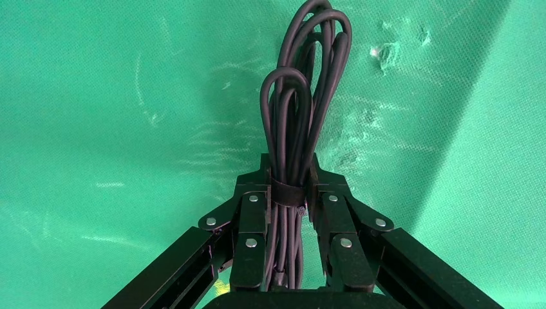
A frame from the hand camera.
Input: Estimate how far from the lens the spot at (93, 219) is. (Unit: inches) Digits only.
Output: 7.4
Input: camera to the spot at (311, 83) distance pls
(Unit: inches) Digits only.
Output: 6.1
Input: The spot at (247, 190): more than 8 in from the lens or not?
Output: No
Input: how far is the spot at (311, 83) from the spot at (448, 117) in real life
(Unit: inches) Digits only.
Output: 3.3
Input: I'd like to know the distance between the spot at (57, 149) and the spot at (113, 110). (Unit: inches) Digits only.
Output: 1.9
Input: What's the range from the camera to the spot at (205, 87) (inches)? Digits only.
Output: 6.5
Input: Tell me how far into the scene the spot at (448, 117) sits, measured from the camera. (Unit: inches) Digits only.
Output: 6.5
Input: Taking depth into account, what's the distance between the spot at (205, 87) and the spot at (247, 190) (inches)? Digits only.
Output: 2.9
